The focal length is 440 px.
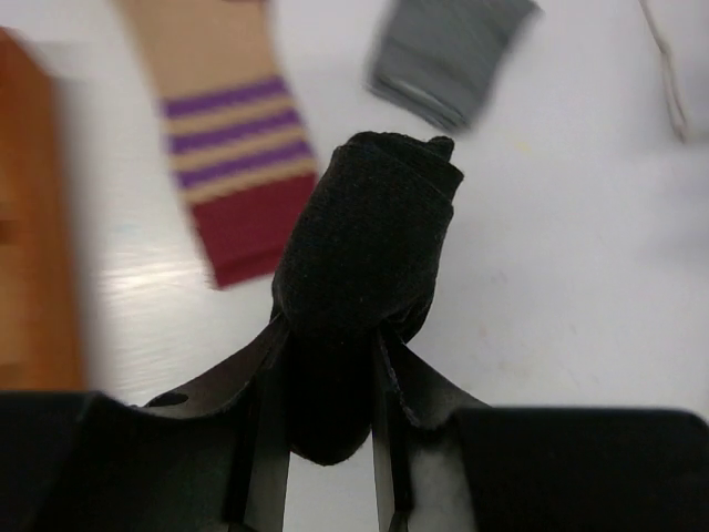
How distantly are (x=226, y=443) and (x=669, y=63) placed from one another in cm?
43.8

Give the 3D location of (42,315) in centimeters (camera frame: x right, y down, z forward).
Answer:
(-14.8, 2.2, 20.4)

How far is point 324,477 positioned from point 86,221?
20.2cm

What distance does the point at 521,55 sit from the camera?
0.316 metres

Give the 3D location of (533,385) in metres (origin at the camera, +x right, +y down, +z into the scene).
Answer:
(0.126, 0.081, 0.300)

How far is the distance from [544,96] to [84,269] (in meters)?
0.327

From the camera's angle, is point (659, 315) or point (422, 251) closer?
point (422, 251)

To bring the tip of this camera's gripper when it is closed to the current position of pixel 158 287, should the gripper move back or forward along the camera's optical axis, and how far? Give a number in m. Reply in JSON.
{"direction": "forward", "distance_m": 0.096}

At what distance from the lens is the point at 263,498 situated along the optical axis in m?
0.084

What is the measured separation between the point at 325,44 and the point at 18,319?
240mm

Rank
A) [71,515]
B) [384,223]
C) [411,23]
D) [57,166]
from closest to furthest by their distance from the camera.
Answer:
[71,515]
[384,223]
[57,166]
[411,23]

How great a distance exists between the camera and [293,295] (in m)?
0.118

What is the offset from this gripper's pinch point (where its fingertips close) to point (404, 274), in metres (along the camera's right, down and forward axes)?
(0.020, -0.016, -0.028)

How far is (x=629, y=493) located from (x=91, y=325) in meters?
0.263

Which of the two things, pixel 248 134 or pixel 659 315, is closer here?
pixel 248 134

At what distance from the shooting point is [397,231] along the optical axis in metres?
0.118

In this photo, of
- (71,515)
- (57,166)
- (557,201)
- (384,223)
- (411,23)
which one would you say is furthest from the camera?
(557,201)

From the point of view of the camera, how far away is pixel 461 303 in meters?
0.291

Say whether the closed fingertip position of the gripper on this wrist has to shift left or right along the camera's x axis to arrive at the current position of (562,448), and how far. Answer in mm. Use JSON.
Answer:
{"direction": "right", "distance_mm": 21}

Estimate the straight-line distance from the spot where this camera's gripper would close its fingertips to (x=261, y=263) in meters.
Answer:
0.114

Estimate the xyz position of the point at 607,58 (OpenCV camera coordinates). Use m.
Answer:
(0.199, -0.164, 0.335)

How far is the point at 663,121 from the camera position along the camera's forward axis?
1.129ft

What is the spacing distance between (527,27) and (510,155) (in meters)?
0.101

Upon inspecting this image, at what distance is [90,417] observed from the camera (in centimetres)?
3.5

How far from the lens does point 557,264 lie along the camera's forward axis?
31.1 cm

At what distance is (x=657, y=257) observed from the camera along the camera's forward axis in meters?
0.334

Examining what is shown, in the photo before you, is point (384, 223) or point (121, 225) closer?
point (384, 223)
